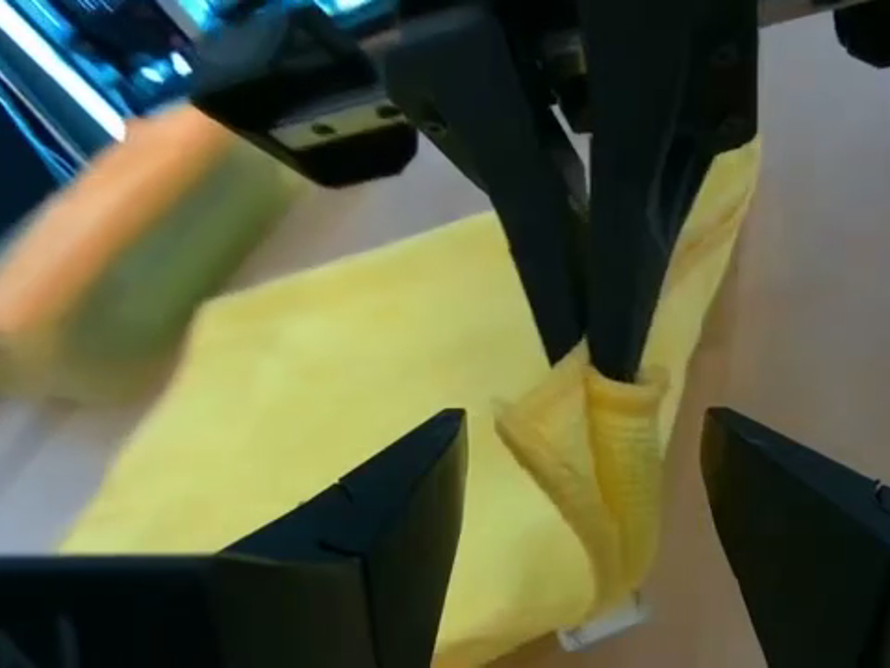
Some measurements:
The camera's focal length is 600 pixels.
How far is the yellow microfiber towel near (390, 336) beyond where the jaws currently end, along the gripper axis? 5.8 in
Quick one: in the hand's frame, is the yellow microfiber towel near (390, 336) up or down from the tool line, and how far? Down: 1.2 in
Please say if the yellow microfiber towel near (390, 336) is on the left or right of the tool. Left
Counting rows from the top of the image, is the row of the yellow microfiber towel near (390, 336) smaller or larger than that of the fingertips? Smaller
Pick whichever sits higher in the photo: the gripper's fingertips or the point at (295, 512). The gripper's fingertips
